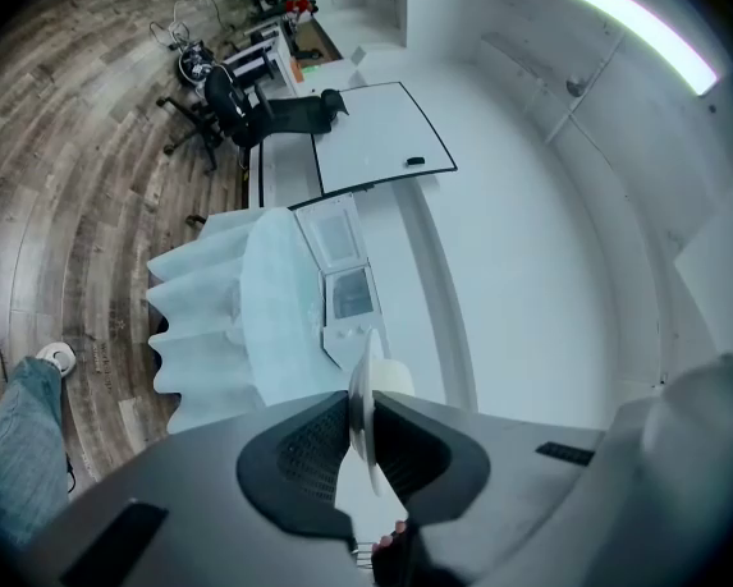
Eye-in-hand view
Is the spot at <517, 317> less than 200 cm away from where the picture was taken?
yes
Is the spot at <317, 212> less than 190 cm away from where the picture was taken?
yes
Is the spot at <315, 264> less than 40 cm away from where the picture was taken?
no
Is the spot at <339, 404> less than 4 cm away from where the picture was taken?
no
